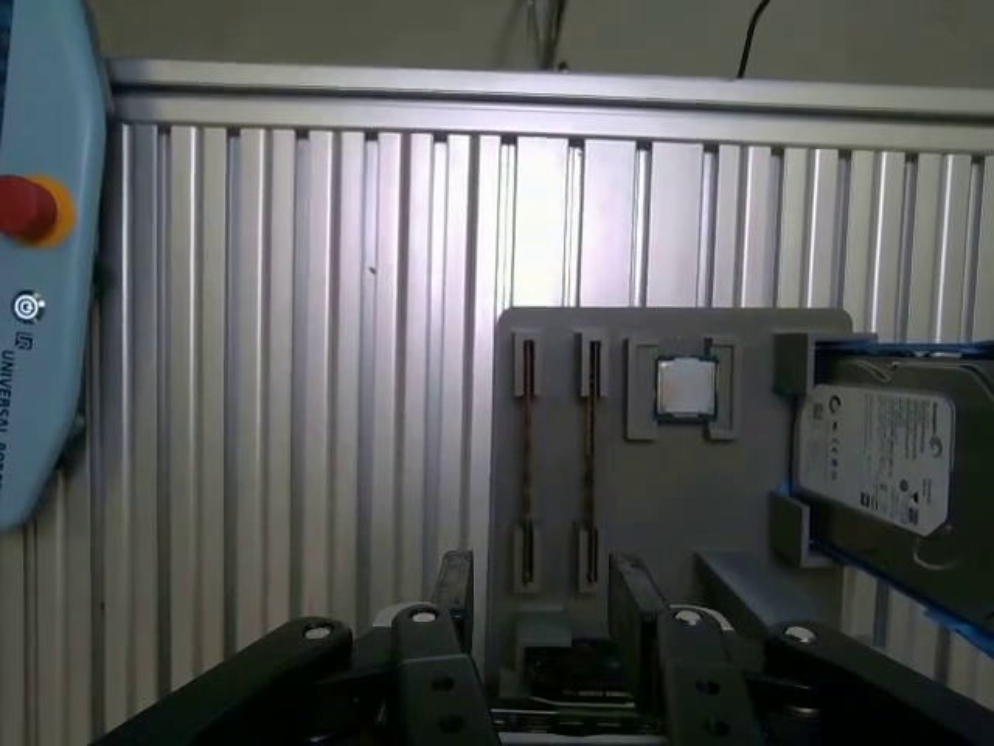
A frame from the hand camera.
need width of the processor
I'd estimate 34 mm.
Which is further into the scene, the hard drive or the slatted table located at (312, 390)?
The slatted table is the more distant one.
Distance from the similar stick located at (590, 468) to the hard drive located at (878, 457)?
The distance is about 143 mm.
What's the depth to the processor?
Looks like 344 mm.
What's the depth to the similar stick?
Around 353 mm.
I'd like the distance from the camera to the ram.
354 mm from the camera.
